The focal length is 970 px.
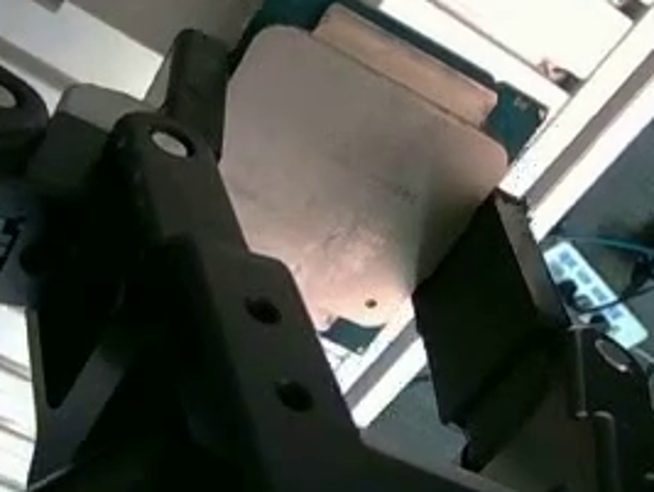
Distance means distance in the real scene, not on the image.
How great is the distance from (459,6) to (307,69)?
0.280 m

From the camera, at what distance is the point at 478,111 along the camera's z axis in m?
0.140

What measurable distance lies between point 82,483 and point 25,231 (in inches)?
1.51

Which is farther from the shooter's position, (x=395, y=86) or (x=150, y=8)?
(x=150, y=8)

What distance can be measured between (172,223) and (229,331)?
0.70 inches

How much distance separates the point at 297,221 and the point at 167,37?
10.65 inches

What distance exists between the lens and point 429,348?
0.146m

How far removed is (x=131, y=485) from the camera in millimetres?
74

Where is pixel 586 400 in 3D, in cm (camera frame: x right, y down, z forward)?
(2.8, 1.7, 10.8)

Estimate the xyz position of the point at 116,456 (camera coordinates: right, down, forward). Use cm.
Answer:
(-1.7, 1.7, 7.6)

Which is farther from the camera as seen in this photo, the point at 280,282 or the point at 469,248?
the point at 469,248

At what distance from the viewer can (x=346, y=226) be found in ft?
0.481

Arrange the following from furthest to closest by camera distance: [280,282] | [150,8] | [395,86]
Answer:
[150,8] → [395,86] → [280,282]

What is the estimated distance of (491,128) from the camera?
0.462 feet

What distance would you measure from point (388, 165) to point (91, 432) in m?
0.064

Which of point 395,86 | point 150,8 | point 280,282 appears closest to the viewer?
point 280,282

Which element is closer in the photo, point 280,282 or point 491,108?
point 280,282

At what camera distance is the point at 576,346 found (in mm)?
120

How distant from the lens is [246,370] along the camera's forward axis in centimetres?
7.7

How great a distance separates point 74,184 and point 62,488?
0.041m

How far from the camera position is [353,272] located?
15.1 cm

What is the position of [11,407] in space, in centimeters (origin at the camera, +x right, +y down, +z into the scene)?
(-16.9, 8.6, 51.4)

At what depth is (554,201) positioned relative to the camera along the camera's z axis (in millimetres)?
448
